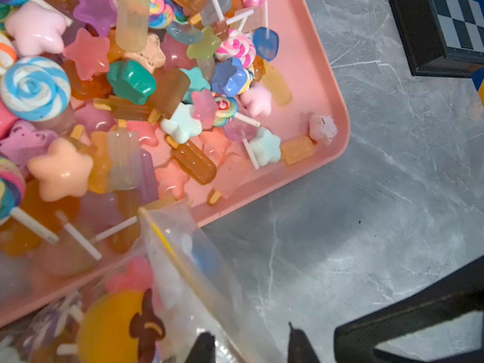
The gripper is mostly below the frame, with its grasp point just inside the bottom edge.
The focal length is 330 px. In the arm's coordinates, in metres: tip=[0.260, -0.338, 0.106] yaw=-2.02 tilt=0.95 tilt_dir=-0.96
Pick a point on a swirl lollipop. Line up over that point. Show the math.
Swirl lollipop: pixel (33, 85)
Where the gripper would land: (162, 322)
Error right in the image ≈ -0.069 m
Error up in the image ≈ 0.092 m
Image right, in the arm's axes = (cos(yaw), sin(yaw)) = (cos(-2.02), sin(-2.02)) = (-0.434, -0.901)
Image up, in the arm's axes = (-sin(yaw), cos(yaw)) = (0.901, -0.434)
Move = error right × image right + error up × image up = -0.069 × (-0.434, -0.901) + 0.092 × (0.901, -0.434) = (0.113, 0.022) m
Goal = tip + move = (0.260, -0.338) + (0.113, 0.022) = (0.373, -0.316) m
Length of the move = √(0.113² + 0.022²) = 0.115 m
Lined up before moving (within 0.02 m)? 0.115 ≥ 0.02, so no
